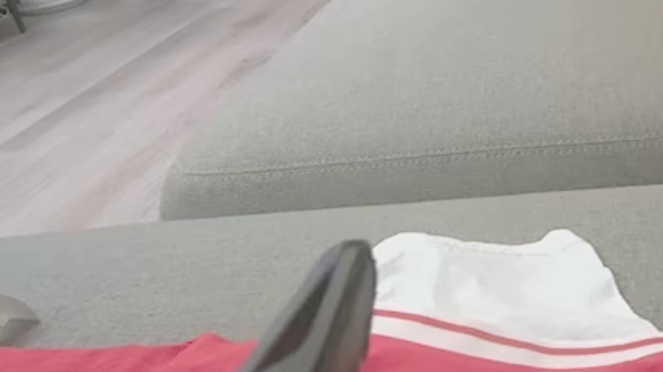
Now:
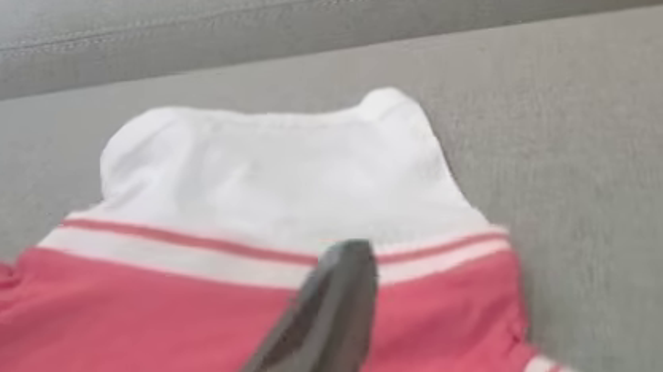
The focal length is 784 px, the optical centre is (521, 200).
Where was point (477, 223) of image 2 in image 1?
[650, 330]
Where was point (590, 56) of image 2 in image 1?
out of view
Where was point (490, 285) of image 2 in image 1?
out of view
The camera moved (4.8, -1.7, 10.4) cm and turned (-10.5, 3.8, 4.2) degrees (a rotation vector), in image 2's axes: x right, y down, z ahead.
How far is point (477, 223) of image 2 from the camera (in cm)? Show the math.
Match in image 1: (650, 330)
Lens distortion: small
Without the rotation = (650, 330) rotated by (10.5, -3.8, -4.2) degrees = (599, 177)
Shift in x = 599 - 477 = 122 px
Pixels from centre = 599 - 521 = 78 px
Depth = (focal length × move right - pixels from centre × move ahead) / shift = (784 × 4.8 - 78 × 10.4) / 122 = (3763.2 - 811.2) / 122 = 2952 / 122 = 24.2 cm
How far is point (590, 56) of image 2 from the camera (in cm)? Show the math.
Match in image 1: out of view, so can't triangulate
Depth by eye ≈ 34.2 cm
